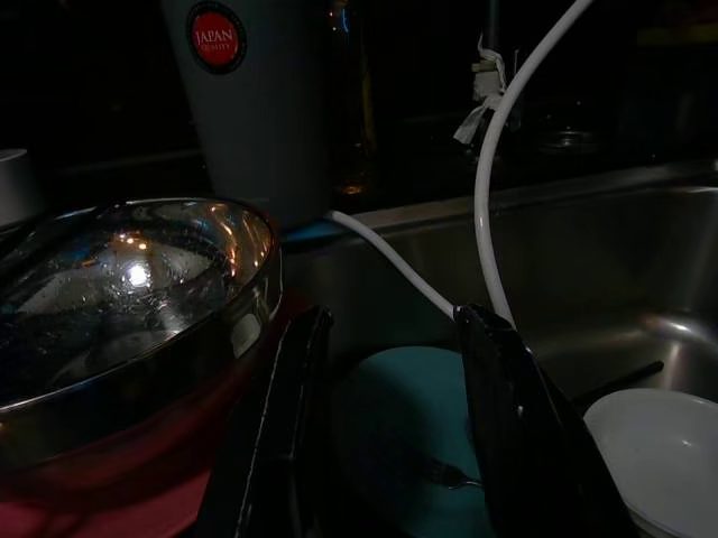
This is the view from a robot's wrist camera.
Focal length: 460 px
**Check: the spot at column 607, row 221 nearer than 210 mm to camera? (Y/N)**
N.

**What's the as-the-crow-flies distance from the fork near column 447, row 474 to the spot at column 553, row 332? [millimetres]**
Around 219 mm.

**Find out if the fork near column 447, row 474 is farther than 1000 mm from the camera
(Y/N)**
N.

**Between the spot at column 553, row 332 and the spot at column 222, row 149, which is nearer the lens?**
That would be the spot at column 222, row 149.

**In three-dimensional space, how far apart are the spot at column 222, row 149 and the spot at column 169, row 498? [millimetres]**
Somewhere around 268 mm.

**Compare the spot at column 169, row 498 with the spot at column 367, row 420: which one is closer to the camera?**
It looks like the spot at column 169, row 498 is nearer.

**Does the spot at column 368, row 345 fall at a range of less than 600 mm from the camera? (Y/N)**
Y.

